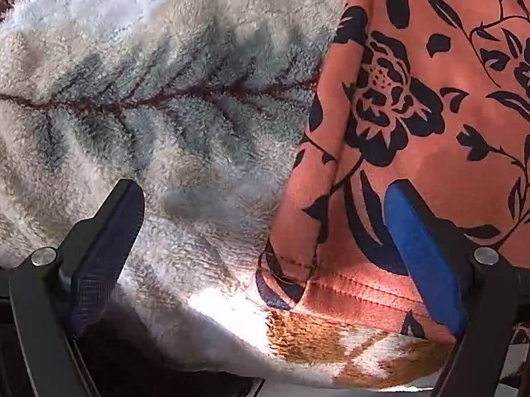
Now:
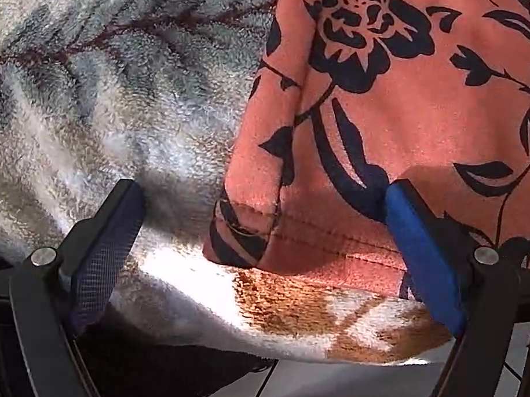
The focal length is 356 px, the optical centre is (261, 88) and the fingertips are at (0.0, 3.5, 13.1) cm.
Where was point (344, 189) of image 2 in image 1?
[365, 246]
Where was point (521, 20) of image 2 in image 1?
[518, 99]
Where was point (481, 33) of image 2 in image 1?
[483, 113]
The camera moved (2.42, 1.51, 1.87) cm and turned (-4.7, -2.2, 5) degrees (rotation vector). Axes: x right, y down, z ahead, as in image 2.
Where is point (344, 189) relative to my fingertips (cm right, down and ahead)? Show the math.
In image 1: (365, 246)
Lens distortion: too large to triangulate
Estimated depth ≈ 11.5 cm
Right of the camera ≈ 2.8 cm
Down from the camera ≈ 3.4 cm
Offset = (right, down, depth) − fingertips = (2.8, 3.4, 11.5) − (0.0, 3.5, 13.1) = (2.8, -0.1, -1.6) cm
Between the fingers? maybe
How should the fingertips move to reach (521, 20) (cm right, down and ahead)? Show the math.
In image 1: (518, 99)
Lens distortion: too large to triangulate
Estimated depth ≈ 14.9 cm
Right of the camera ≈ 13.7 cm
Down from the camera ≈ -3.6 cm
Offset = (right, down, depth) − fingertips = (13.7, -3.6, 14.9) − (0.0, 3.5, 13.1) = (13.7, -7.1, 1.8) cm
Between the fingers? no
